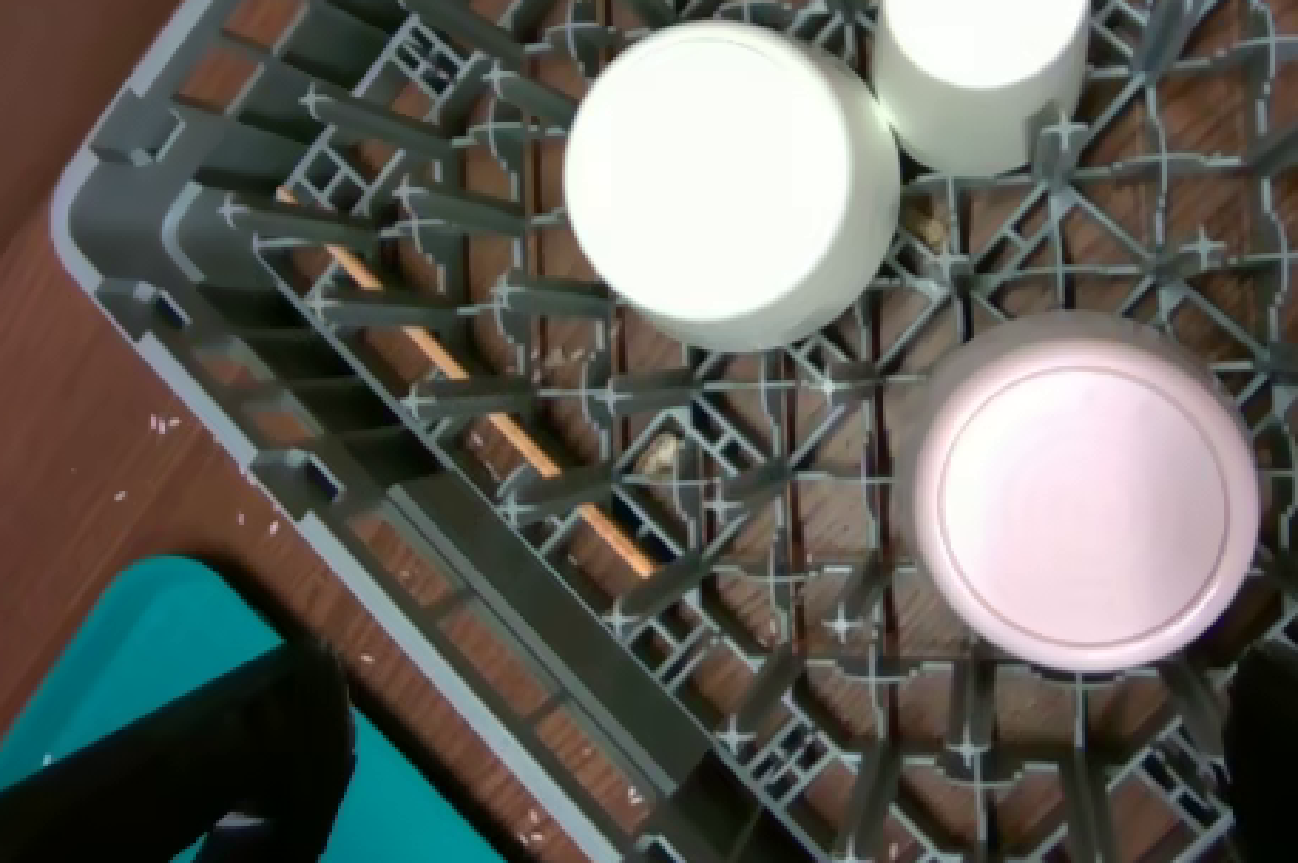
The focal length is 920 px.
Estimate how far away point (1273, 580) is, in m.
0.333
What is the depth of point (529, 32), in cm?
40.7
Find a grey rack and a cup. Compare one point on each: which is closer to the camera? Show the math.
Grey rack: at (197, 271), depth ≈ 39.0 cm
Cup: at (986, 18), depth ≈ 25.6 cm
Depths: 25.6 < 39.0
Closer to the camera: cup
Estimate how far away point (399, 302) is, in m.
0.370
